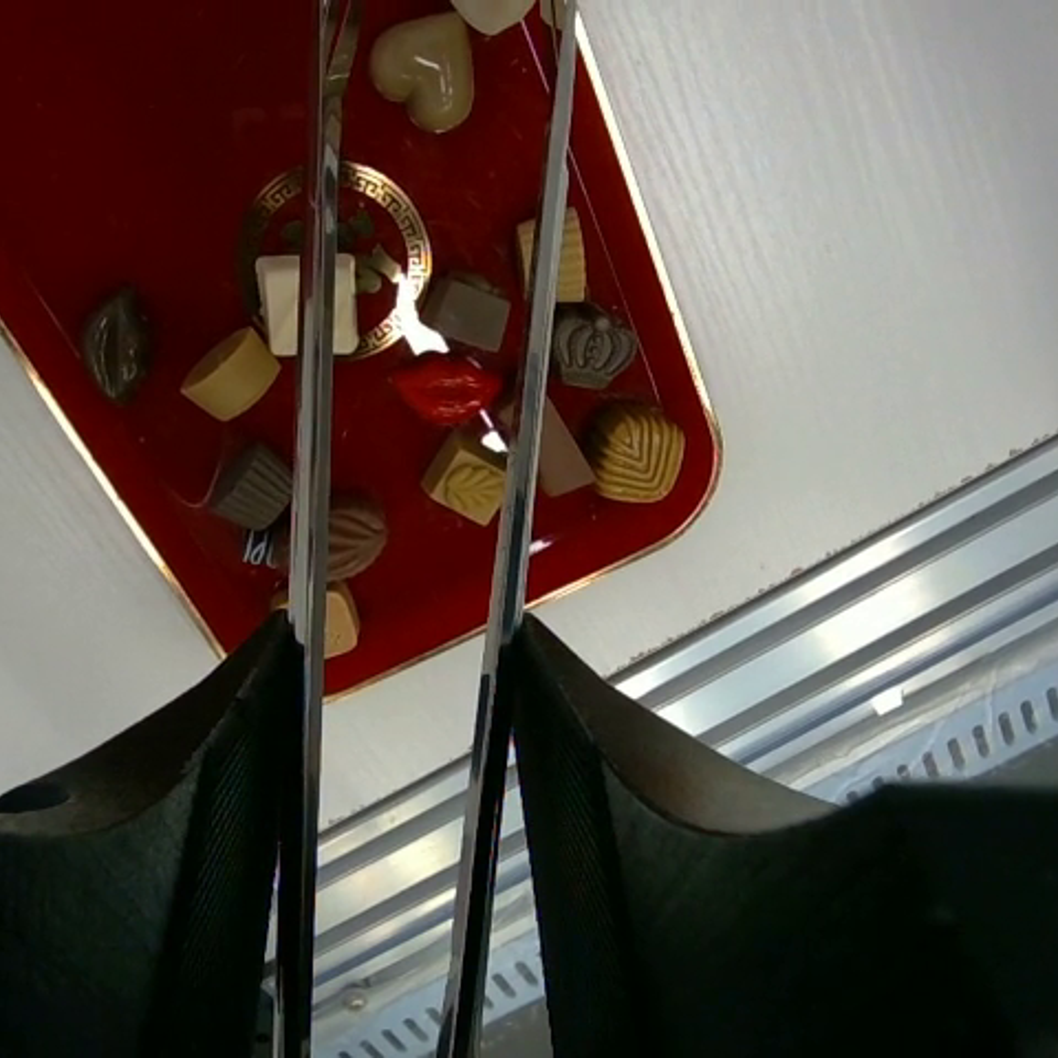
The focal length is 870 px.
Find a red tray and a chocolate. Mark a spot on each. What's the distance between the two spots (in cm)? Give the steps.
Red tray: pixel (89, 148), depth ~ 22.6 cm
Chocolate: pixel (117, 342), depth ~ 23.6 cm
Gap across the image ~ 4.9 cm
Depth gap = 23.6 - 22.6 = 1.0 cm
Straight-line distance = sqrt(gap across the image**2 + depth gap**2) = sqrt(4.9**2 + 1.0**2) = 5.0 cm
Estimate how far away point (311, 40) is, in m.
0.221
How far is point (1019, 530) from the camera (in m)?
0.308
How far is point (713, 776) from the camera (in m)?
0.082
